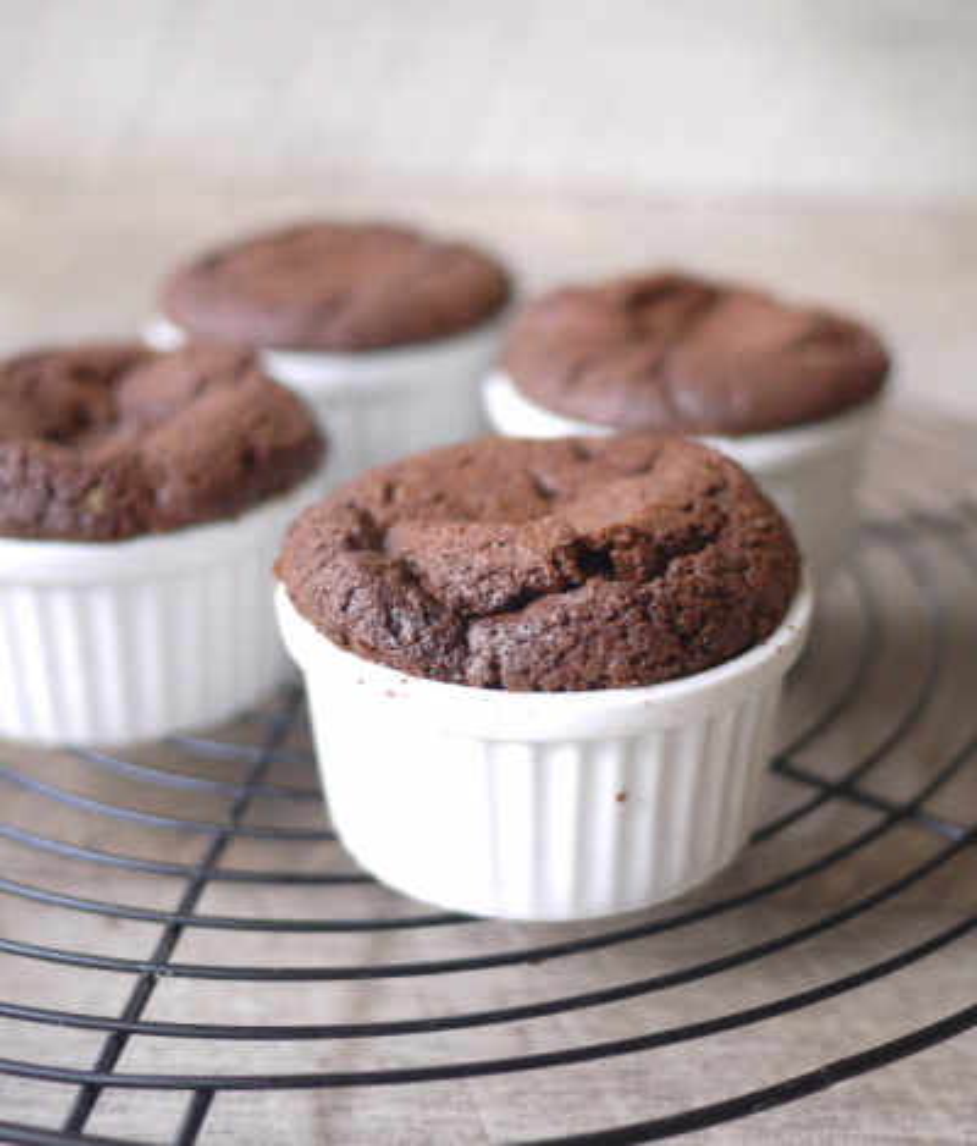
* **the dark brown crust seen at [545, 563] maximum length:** 88 mm
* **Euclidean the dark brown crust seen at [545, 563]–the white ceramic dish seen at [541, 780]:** 37 mm
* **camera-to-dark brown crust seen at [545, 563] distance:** 338 mm
